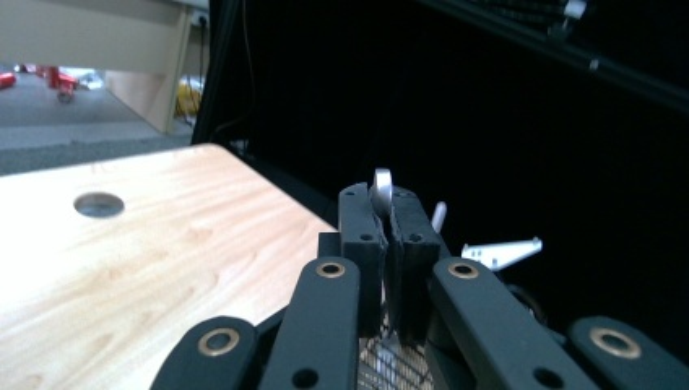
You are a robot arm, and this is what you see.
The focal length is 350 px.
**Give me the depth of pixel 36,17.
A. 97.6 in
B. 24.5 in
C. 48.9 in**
C. 48.9 in

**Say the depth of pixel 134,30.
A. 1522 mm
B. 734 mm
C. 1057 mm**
A. 1522 mm

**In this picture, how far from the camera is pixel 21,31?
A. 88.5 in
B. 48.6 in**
B. 48.6 in

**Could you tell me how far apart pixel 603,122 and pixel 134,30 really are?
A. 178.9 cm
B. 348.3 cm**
A. 178.9 cm

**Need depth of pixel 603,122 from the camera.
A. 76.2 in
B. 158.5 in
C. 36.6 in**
C. 36.6 in

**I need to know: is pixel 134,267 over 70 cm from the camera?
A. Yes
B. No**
B. No

